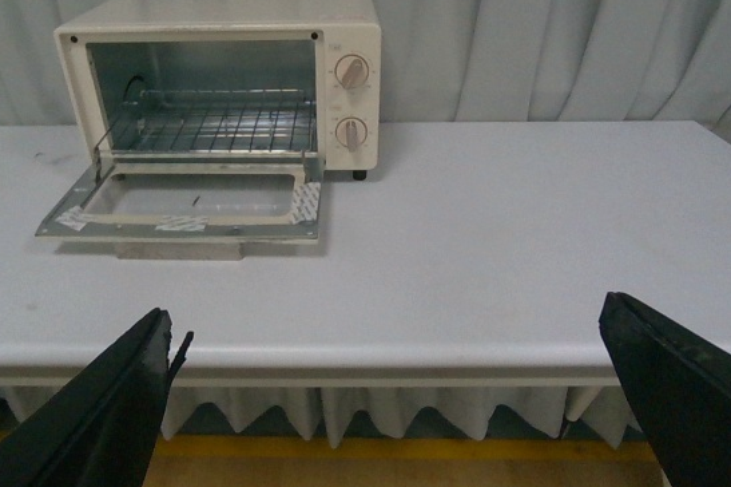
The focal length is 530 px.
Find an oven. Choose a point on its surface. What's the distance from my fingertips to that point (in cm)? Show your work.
Where the fingertips would meet: at (363, 312), depth: about 10.0 cm
Oven: at (218, 102), depth: about 76.1 cm
Ahead = object depth - fingertip depth = 76.1 - 10.0 = 66.1 cm
Right of the fingertips: about -15.5 cm
Down from the fingertips: about -15.1 cm
Total distance = sqrt(ahead^2 + right^2 + down^2) = sqrt(66.1^2 + (-15.5)^2 + (-15.1)^2) = 69.6 cm
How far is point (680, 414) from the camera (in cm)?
8.1
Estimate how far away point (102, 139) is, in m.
0.621
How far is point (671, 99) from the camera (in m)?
0.776
